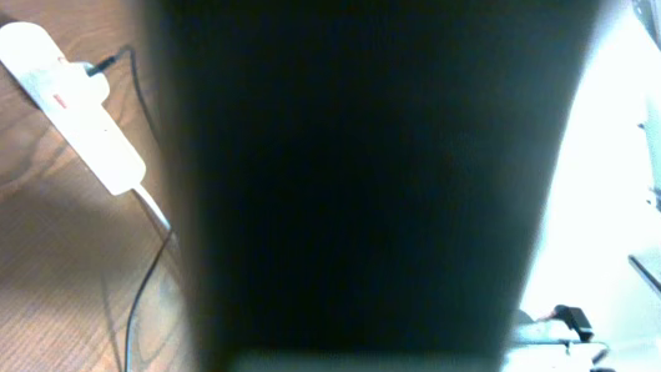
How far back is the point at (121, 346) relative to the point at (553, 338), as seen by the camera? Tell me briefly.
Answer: Around 6.0 cm, I think.
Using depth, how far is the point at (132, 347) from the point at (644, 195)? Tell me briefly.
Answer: They're about 431.9 cm apart.
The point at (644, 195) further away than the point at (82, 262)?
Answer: Yes.
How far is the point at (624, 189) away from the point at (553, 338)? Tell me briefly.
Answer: Roughly 403.6 cm in a straight line.
